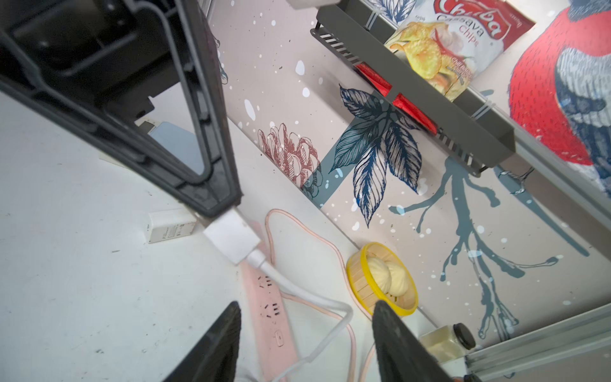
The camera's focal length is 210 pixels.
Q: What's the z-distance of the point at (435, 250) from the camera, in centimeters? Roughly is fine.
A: The depth is 59 centimeters.
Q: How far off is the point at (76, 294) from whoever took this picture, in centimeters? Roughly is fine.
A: Maybe 24 centimeters.
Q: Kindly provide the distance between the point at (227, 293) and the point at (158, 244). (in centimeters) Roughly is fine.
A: ~13 centimeters
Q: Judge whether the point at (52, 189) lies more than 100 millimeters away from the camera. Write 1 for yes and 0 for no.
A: 1
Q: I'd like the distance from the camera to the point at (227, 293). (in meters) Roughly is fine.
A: It's about 0.33 meters away.
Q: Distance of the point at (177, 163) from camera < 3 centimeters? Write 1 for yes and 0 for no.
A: 0
